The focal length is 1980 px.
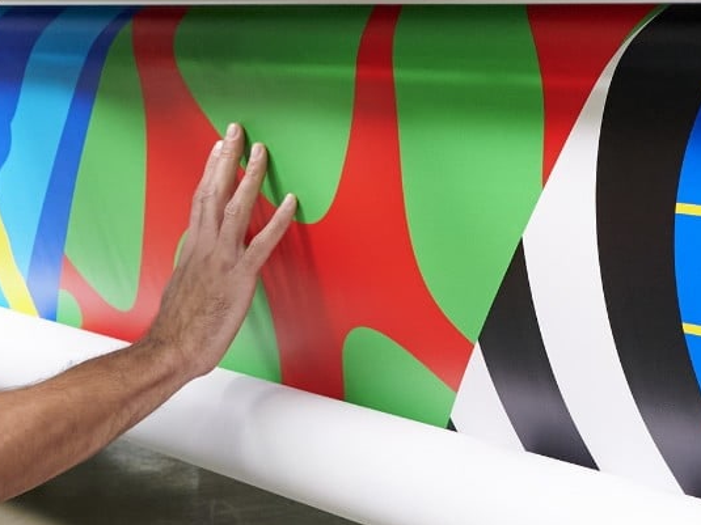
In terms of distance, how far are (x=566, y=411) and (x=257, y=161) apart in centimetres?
36

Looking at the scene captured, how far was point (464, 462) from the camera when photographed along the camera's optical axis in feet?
4.35

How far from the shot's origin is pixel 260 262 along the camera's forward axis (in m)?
1.52

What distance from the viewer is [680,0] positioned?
1.11 metres

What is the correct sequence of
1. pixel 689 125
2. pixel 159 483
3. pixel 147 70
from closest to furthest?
pixel 689 125
pixel 147 70
pixel 159 483

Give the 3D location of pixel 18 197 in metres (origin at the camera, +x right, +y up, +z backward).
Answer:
(-0.31, 0.06, -1.92)

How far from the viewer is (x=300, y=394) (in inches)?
59.5

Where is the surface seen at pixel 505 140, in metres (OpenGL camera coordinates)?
(0.10, 0.08, -1.30)

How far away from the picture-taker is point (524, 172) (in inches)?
50.7

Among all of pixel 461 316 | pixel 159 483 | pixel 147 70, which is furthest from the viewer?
pixel 159 483

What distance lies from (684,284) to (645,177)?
0.07 metres

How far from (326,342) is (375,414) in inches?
3.9

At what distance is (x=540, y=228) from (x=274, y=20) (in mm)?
345

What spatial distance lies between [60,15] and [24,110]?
4.4 inches

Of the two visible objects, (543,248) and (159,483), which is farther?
(159,483)

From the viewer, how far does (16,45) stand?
188 cm

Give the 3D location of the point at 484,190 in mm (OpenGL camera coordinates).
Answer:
(91, 48, -1330)

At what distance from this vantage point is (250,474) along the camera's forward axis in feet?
5.04

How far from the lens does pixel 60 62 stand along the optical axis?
5.94ft

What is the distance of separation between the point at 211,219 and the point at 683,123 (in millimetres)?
483

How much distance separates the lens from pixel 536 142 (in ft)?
4.18

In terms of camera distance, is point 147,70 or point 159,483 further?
point 159,483
